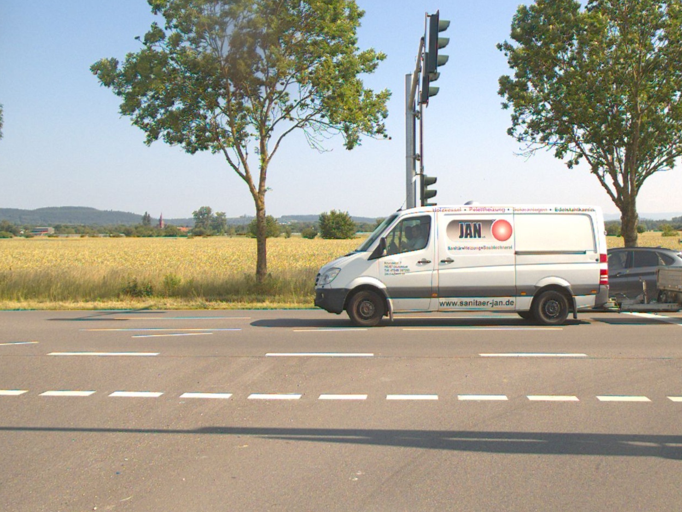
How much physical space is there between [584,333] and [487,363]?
15.2 feet

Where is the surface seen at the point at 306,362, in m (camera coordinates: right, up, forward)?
(-0.44, -1.31, 11.59)

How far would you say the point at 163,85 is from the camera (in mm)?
29784

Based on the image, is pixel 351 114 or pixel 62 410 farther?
pixel 351 114

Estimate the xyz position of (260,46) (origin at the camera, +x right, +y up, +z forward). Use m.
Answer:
(-3.24, 8.03, 35.61)

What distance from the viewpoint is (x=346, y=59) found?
1282 inches

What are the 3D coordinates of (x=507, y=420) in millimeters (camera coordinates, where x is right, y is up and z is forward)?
(1428, -1344, 7508)

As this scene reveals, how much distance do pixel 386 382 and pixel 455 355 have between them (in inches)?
108

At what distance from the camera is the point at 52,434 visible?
7146 mm

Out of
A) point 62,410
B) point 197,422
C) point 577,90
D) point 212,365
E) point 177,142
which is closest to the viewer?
point 197,422

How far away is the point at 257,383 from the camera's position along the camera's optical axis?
977 centimetres

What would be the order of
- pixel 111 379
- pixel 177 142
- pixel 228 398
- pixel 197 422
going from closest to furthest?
1. pixel 197 422
2. pixel 228 398
3. pixel 111 379
4. pixel 177 142

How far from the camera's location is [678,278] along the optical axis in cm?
1815

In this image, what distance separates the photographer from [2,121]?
3607cm

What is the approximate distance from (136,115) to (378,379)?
24.3m

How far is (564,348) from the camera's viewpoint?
1287 centimetres

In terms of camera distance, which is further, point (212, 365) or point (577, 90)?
point (577, 90)

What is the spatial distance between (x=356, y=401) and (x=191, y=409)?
1546 mm

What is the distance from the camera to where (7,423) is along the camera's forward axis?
7690mm

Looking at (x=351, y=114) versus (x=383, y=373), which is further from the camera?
(x=351, y=114)

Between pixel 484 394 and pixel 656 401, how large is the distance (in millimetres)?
1669

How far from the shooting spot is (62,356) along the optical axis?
1236 centimetres

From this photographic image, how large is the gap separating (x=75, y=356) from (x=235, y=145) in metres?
20.5
